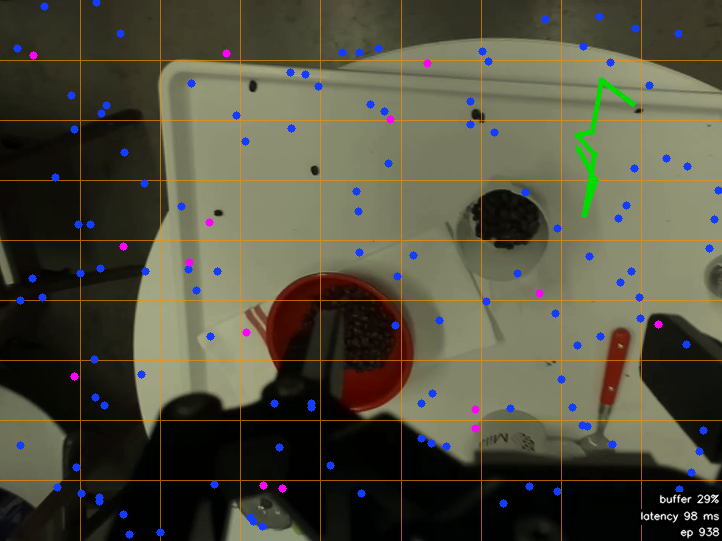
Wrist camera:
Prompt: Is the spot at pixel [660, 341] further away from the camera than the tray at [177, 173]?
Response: no

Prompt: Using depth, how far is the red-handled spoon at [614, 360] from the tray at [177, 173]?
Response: 20.1 in

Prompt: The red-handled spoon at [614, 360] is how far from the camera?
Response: 22.0 in

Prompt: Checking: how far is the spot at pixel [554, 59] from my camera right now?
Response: 19.4 in

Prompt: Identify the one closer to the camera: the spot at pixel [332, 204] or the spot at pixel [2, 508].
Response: the spot at pixel [332, 204]

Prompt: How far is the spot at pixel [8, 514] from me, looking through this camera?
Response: 61.6 in

